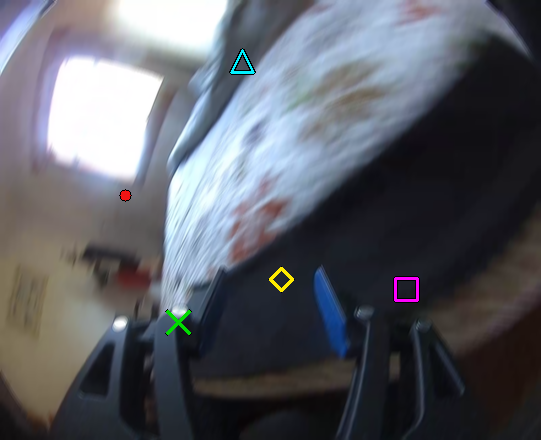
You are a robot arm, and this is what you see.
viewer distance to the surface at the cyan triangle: 24.5 inches
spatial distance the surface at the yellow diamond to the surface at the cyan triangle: 31.6 inches
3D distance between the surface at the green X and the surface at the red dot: 113.8 inches
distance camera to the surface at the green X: 2.7 inches
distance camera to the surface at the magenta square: 4.6 inches
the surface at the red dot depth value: 87.3 inches
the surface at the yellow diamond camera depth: 8.7 inches
